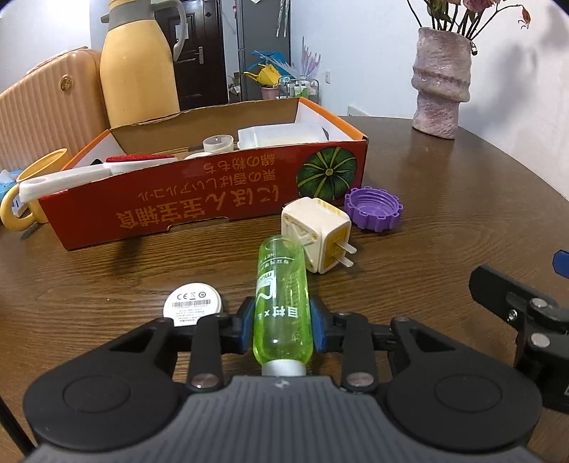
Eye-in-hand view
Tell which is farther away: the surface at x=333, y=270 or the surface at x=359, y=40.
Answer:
The surface at x=359, y=40
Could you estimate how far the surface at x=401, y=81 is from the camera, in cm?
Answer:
86.6 cm
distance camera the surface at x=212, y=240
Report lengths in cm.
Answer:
22.7 cm
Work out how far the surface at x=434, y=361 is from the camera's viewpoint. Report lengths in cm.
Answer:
6.1 cm
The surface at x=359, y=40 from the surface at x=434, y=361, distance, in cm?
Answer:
150.3 cm
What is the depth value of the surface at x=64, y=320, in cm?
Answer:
15.5 cm
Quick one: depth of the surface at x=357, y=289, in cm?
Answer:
18.2 cm
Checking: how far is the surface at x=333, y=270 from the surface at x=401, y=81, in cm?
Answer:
103.8 cm
